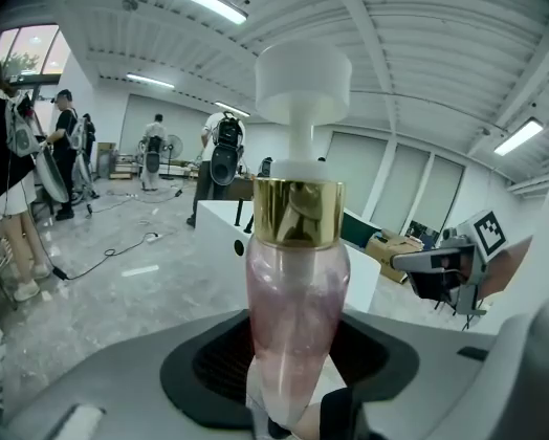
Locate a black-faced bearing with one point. I can't see the black-faced bearing here.
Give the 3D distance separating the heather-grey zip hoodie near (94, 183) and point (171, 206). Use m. I don't see a heather-grey zip hoodie.
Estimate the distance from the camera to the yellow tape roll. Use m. I can't answer that: there isn't a yellow tape roll in the photo.
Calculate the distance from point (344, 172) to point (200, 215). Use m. Approximately 3.80 m.
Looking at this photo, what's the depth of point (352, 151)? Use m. Close to 3.76 m.
